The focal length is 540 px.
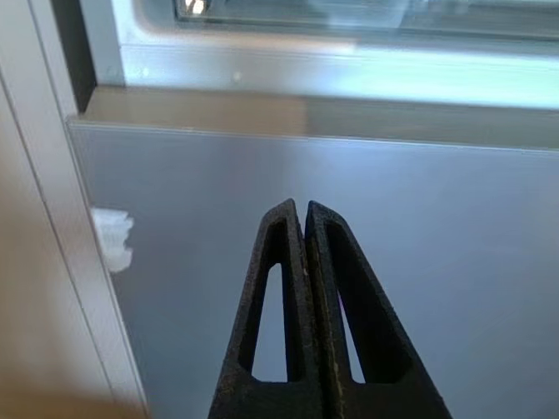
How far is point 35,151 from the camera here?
1.964 feet

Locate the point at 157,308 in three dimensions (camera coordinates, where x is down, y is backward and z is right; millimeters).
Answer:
(118, -644, -148)

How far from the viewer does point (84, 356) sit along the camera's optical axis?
0.89 meters

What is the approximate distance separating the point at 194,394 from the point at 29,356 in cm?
32.9

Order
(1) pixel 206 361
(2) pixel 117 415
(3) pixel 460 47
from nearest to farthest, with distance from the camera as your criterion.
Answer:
1. (3) pixel 460 47
2. (1) pixel 206 361
3. (2) pixel 117 415

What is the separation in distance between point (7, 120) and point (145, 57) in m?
0.19

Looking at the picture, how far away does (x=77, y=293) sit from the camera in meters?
0.78

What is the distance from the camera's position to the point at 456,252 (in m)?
0.56

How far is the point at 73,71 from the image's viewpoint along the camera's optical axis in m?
0.54

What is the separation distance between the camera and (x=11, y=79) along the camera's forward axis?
53.9 centimetres

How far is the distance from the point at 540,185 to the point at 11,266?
661 mm

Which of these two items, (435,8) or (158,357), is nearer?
(435,8)

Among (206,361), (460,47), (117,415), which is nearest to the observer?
(460,47)

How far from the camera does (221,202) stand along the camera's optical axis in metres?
0.52

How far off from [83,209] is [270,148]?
298 millimetres

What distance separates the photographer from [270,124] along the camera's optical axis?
48.0 cm

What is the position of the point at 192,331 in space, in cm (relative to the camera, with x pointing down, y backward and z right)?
(15.1, -67.3, -11.1)

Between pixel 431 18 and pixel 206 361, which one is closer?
pixel 431 18

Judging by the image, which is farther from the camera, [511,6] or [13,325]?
[13,325]

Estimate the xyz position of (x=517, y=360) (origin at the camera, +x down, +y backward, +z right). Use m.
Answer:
(0.188, -0.683, 0.296)

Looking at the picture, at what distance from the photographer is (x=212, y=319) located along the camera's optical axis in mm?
654

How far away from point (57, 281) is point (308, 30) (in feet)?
1.66

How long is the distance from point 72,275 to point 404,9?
0.54 metres
